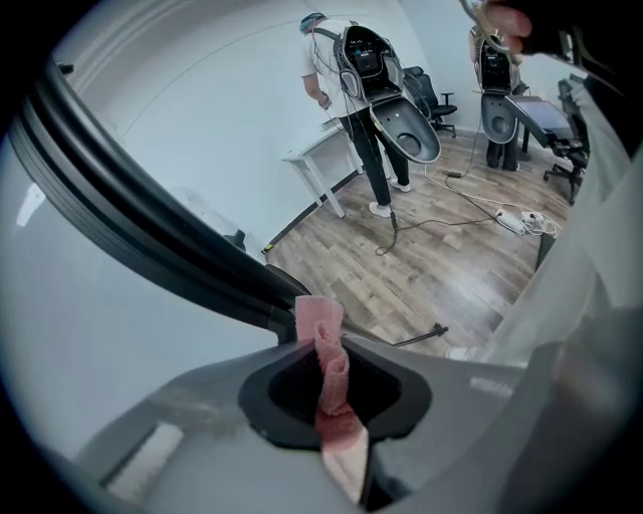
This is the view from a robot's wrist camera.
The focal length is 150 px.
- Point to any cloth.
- 331,374
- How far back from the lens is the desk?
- 1.26 m.
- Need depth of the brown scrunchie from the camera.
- Not found.
